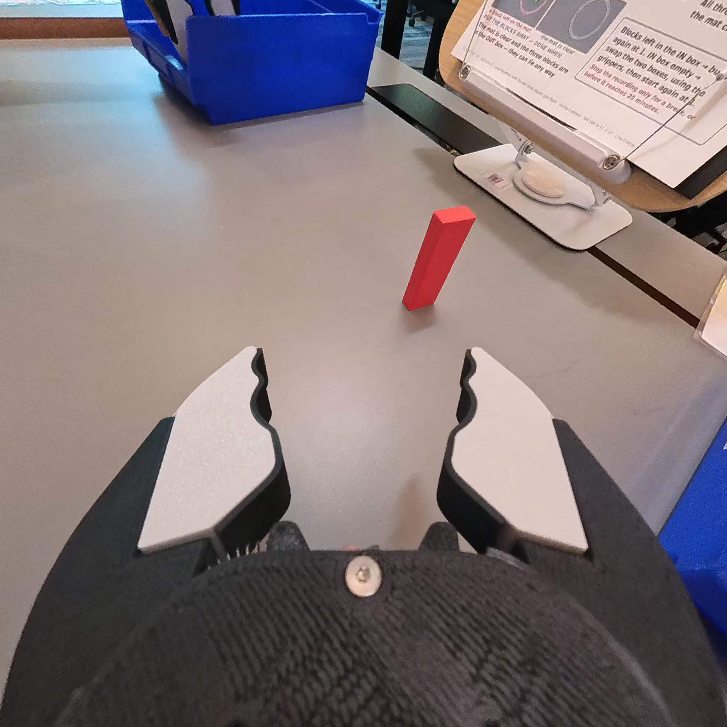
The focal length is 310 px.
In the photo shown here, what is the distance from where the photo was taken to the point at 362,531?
0.185m

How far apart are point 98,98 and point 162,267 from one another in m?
0.346

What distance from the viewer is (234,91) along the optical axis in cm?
39.2

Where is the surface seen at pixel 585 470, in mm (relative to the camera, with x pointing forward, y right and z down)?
(72, 53, 25)

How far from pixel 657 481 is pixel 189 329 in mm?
376

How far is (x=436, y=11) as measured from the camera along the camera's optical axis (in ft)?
5.312

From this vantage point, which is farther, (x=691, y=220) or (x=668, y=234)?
(x=691, y=220)

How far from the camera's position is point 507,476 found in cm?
7.1

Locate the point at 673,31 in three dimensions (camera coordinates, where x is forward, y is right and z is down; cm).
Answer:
(24.2, 24.6, -26.3)

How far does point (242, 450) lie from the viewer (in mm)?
77

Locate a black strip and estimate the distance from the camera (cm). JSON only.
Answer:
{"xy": [432, 114], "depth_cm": 52.7}

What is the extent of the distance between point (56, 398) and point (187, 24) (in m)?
0.397

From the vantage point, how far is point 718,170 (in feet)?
0.767

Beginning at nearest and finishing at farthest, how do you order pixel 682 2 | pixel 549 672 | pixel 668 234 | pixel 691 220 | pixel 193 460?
1. pixel 549 672
2. pixel 193 460
3. pixel 682 2
4. pixel 668 234
5. pixel 691 220

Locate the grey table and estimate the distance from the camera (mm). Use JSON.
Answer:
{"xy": [157, 236], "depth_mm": 290}

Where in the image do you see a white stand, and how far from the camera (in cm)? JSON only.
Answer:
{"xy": [551, 189], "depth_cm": 41.9}

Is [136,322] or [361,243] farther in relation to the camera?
[361,243]

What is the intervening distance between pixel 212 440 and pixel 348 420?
0.478 feet

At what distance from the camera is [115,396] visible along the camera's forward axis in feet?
0.678

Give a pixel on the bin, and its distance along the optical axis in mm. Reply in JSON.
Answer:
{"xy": [275, 59], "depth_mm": 392}

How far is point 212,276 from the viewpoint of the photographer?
0.898 feet
